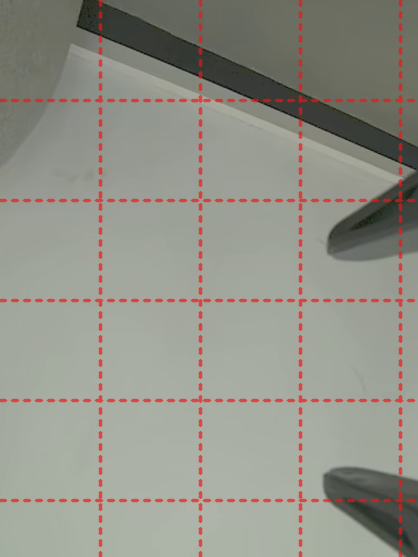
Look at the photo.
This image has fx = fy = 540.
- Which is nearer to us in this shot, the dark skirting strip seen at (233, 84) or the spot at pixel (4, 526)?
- The spot at pixel (4, 526)
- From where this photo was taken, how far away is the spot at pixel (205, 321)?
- Around 59.7 cm
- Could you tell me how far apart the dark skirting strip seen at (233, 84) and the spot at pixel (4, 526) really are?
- Around 54.4 cm
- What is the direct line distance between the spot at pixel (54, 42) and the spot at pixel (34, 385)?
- Around 30.8 cm
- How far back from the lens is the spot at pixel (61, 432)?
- Around 51.6 cm
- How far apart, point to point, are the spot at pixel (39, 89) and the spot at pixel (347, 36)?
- Around 40.2 cm
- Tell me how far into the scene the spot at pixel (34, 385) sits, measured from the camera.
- Around 52.1 cm
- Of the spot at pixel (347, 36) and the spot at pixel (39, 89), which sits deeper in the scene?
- The spot at pixel (347, 36)
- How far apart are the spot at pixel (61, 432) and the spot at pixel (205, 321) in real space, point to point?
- Around 18.6 cm
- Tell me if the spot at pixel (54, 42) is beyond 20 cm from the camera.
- Yep
